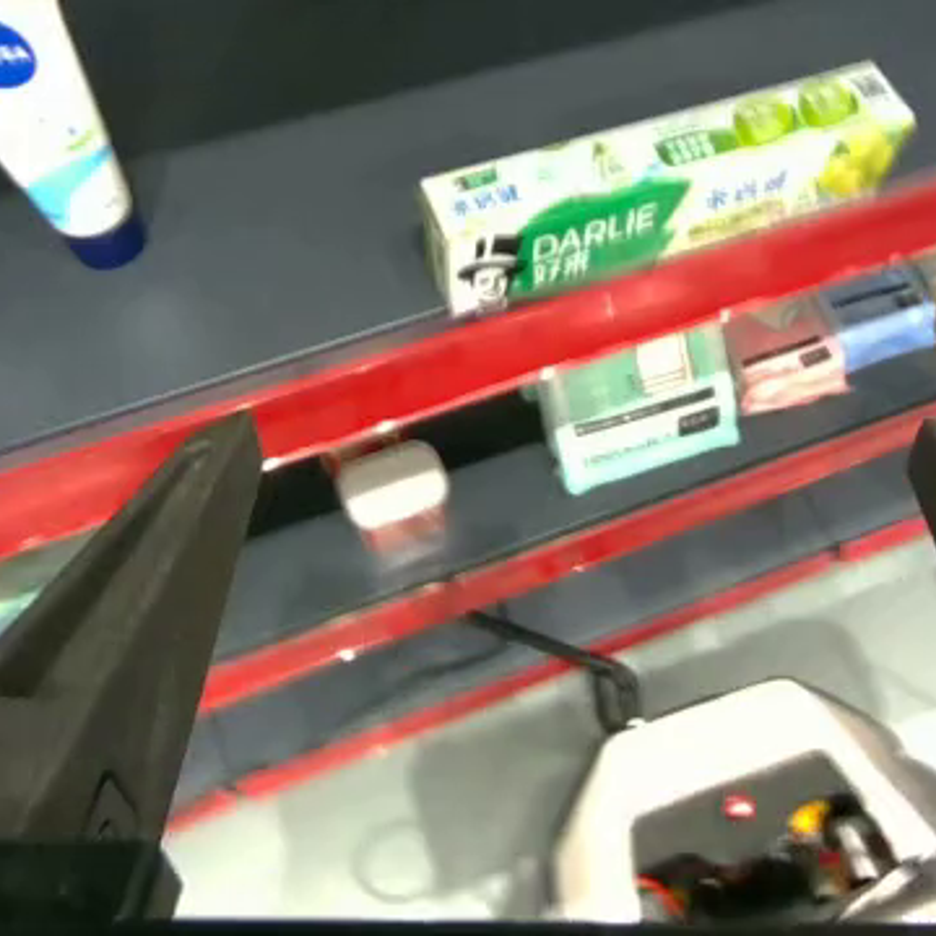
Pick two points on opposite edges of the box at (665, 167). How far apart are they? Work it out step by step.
Actual size ≈ 5.8 cm
Endpoints: (653, 121), (687, 249)
Size in pixels = √((687 − 653)² + (249 − 121)²) = 132 px
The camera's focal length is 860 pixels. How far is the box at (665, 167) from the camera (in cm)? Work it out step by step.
Distance = focal length × actual size ÷ size in pixels = 860 × 5.8 ÷ 132 = 37.8 cm
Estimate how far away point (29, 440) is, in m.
0.354
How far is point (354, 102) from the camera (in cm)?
43.4
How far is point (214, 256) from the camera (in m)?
0.393
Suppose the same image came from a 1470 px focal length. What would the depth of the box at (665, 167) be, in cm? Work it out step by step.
Distance = focal length × actual size ÷ size in pixels = 1470 × 5.8 ÷ 132 = 64.6 cm
